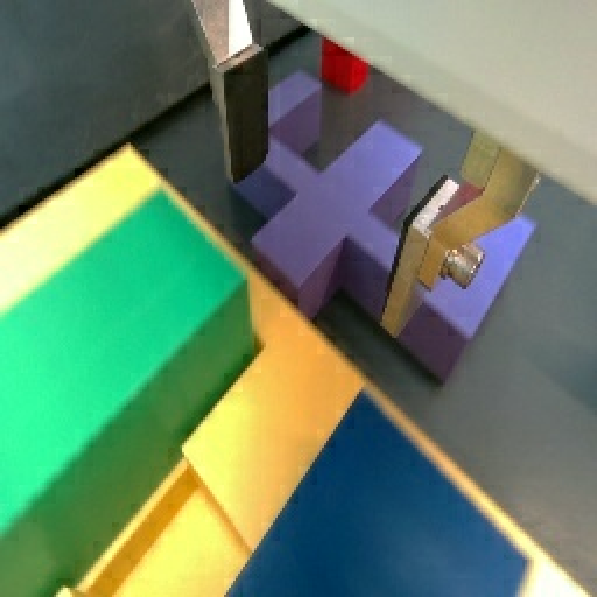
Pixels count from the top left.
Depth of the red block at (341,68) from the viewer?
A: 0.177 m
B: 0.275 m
B
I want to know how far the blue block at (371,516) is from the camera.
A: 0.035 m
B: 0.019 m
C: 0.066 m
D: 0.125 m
C
